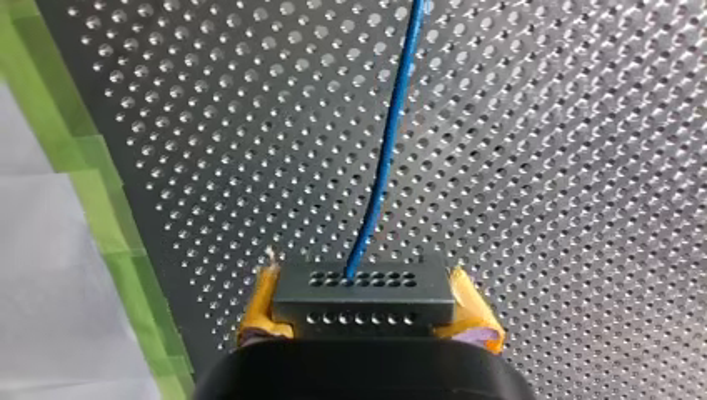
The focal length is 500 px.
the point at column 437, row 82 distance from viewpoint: 38.8cm
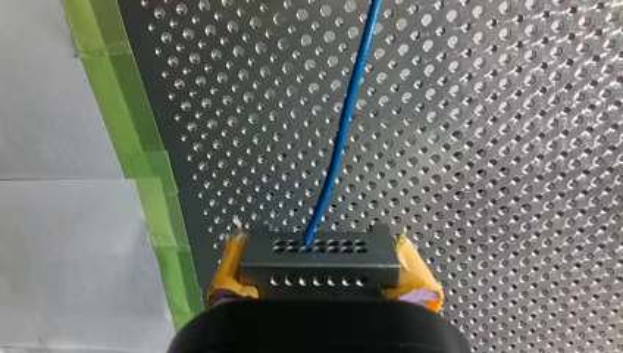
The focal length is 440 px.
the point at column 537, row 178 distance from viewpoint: 40.9cm
